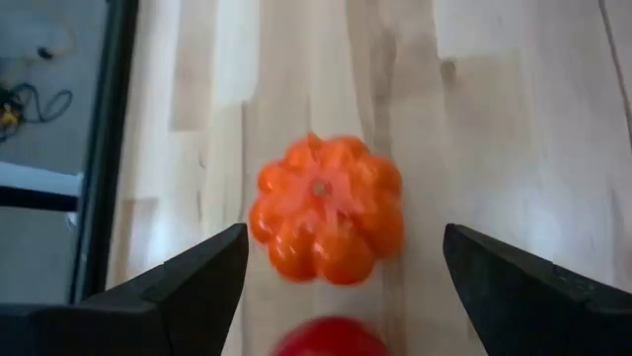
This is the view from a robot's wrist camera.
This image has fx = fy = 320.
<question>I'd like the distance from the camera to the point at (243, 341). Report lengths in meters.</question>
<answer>0.210 meters</answer>
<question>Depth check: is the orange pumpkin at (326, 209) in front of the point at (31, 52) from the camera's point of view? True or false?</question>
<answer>True</answer>
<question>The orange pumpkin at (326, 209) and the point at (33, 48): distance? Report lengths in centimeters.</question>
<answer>274.2 centimeters</answer>
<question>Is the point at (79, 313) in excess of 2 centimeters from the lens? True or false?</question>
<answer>True</answer>
